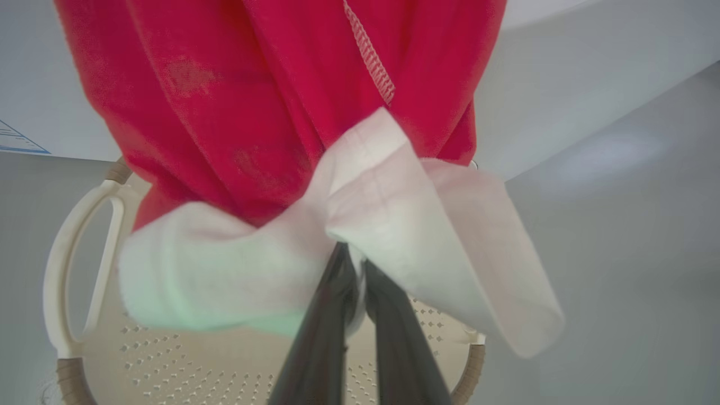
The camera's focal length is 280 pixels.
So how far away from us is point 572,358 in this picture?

0.461 m

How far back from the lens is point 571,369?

0.453 m

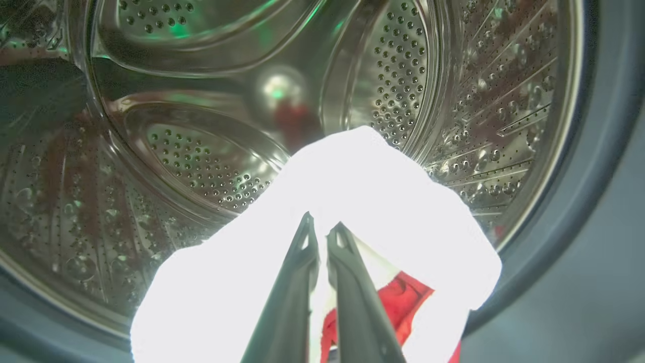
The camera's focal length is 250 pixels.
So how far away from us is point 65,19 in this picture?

0.236 m

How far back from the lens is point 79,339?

0.157 m

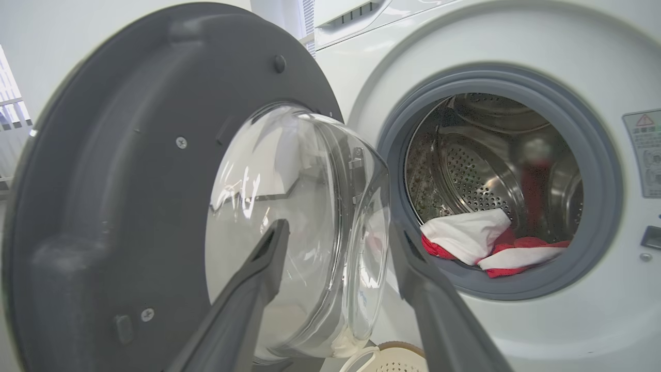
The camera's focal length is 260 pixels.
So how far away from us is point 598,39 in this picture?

0.210 m

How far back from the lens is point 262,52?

0.232 m

